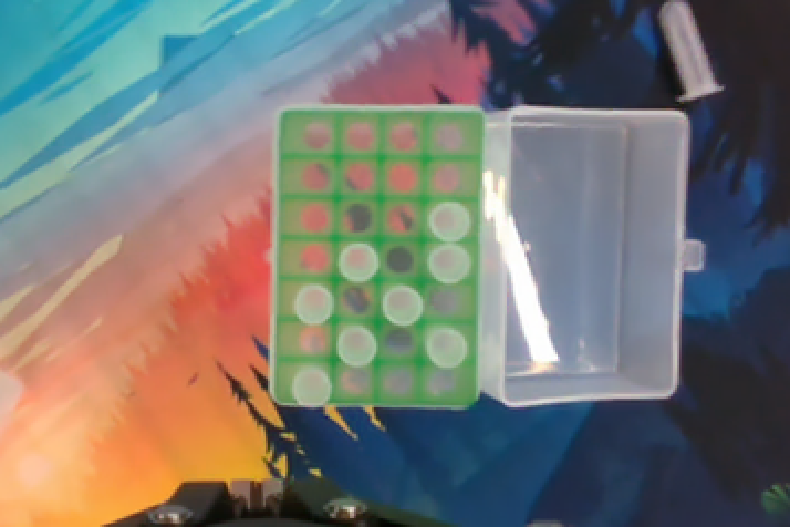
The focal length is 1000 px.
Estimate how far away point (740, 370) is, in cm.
54.6
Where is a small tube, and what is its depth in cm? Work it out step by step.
Location: (673, 16)
Edges: (669, 0), (701, 95)
Size in pixels = √((701 − 669)² + (95 − 0)²) = 100 px
Real size ≈ 5.3 cm
Depth = focal length × real size / size in pixels = 1000 × 5.3 / 100 = 53.0 cm
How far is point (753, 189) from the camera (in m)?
0.539
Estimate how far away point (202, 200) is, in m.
0.547
